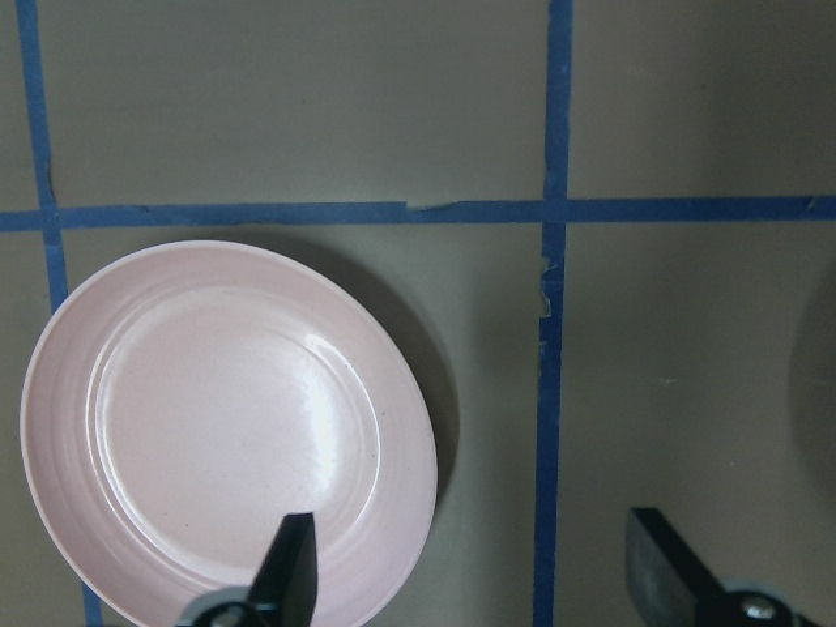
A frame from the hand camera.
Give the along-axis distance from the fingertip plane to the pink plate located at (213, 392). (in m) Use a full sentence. In the pointing direction, the distance still to close between the jaws and the pink plate located at (213, 392) is 0.136 meters.
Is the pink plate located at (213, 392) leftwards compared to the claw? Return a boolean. true
